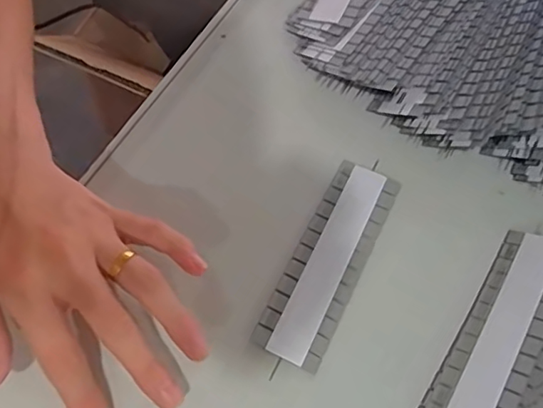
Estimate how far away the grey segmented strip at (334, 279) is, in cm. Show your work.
Opposite edges: (375, 172), (277, 363)
Actual span ≈ 12.1 cm
Apparent span = √((375 − 277)² + (363 − 172)²) = 215 px
Focal length ≈ 570 px
Depth = focal length × actual span / apparent span = 570 × 12.1 / 215 = 32.1 cm
